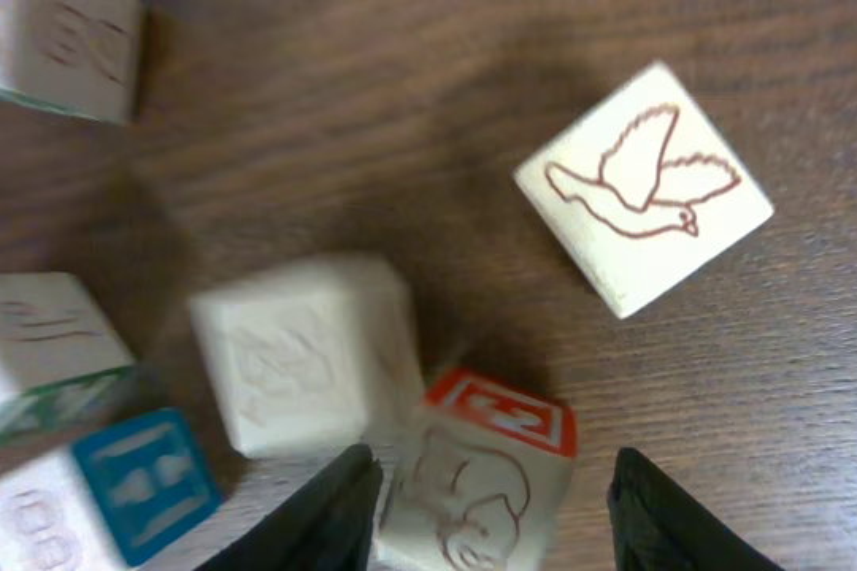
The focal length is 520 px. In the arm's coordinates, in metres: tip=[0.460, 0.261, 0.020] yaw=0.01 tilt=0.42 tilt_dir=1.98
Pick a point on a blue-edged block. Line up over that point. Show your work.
Blue-edged block: at (140, 460)
Where the gripper would land: (489, 473)
Error right in the image ≈ -0.083 m
Error up in the image ≈ -0.007 m, ignoring height (the point only appears above the landing spot because of the viewpoint)
Image right, in the arm's axes = (cos(yaw), sin(yaw)) = (cos(0.01), sin(0.01)) = (1.000, 0.010)
Image up, in the arm's axes = (-sin(yaw), cos(yaw)) = (-0.010, 1.000)
Move = error right · image right + error up · image up = -0.083 · (1.000, 0.010) + (-0.007) · (-0.010, 1.000) = (-0.083, -0.008) m
Target = tip + move = (0.460, 0.261) + (-0.083, -0.008) = (0.377, 0.253) m
Distance to move = √((-0.083)² + (-0.008)²) = 0.083 m
Lined up to begin with (within 0.02 m)? 0.083 ≥ 0.02, so no
